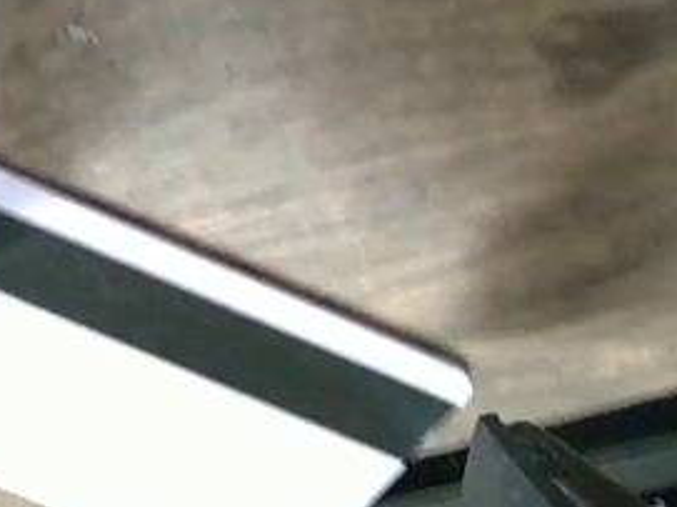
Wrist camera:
Please report the distance between the lens and point 380,375. (in metres) Format: JSON
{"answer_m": 0.119}
Please report the distance between the lens and point 111,443. (in metres) Format: JSON
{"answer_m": 0.131}
Please report the distance between the lens and point 338,33. (in metres) Format: JSON
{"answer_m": 0.091}
Please report the distance between the lens and point 261,430. (in metres) Format: JSON
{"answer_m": 0.127}
Please report the distance between the lens and point 228,26. (in metres) Format: JSON
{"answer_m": 0.091}
